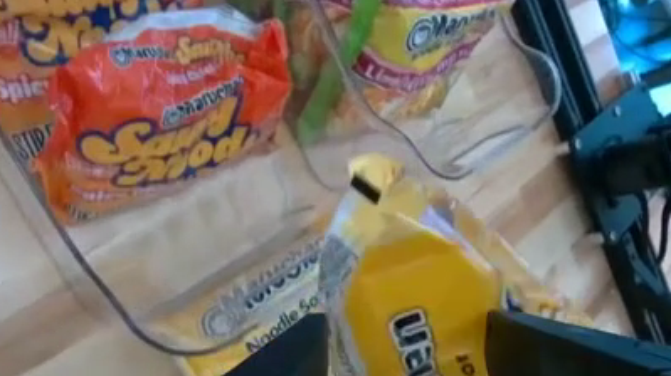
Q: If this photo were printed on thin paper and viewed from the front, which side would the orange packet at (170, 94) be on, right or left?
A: Left
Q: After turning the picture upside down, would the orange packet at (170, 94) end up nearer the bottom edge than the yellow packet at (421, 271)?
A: Yes
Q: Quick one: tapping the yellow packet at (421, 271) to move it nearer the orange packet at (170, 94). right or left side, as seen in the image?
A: Right
